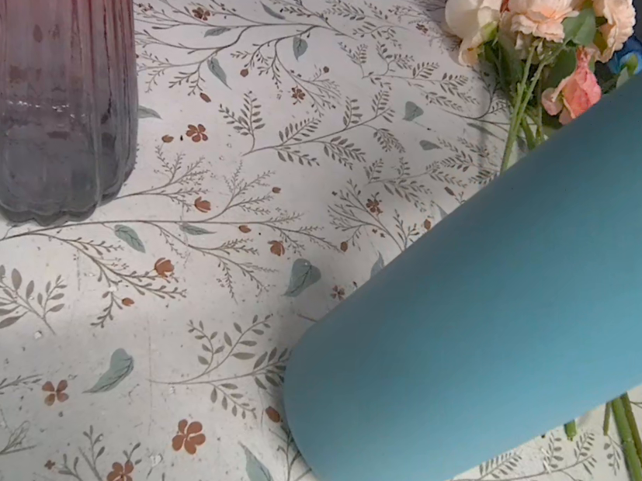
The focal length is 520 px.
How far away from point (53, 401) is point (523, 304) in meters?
0.210

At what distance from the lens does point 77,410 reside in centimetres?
24.2

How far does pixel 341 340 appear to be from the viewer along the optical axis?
0.767 ft

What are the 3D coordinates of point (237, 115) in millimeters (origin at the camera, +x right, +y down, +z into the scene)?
(-65, -89, 394)

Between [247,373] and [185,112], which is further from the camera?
[185,112]

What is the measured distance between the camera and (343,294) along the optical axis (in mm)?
348

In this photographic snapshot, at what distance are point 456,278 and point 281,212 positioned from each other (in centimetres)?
19.1

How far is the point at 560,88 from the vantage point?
0.536 meters

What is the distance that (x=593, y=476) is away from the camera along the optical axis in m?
0.355

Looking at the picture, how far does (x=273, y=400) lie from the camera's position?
0.287m

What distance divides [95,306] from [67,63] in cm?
11.9

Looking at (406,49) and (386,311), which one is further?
(406,49)

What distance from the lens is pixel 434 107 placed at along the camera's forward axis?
51.0cm

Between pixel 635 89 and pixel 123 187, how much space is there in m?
0.268

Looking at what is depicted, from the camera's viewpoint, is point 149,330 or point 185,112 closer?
point 149,330

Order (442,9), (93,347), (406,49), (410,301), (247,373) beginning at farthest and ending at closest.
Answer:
(442,9)
(406,49)
(247,373)
(93,347)
(410,301)

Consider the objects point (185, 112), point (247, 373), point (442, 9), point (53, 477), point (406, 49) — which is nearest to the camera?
point (53, 477)

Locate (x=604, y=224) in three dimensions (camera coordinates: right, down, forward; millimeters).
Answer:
(79, -4, 155)

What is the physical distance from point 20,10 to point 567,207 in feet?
0.676

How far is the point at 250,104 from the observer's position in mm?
407

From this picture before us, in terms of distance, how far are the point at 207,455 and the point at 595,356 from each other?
0.180 metres

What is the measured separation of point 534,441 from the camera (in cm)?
34.9

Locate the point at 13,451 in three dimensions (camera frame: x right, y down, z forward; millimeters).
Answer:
(-138, 89, 222)
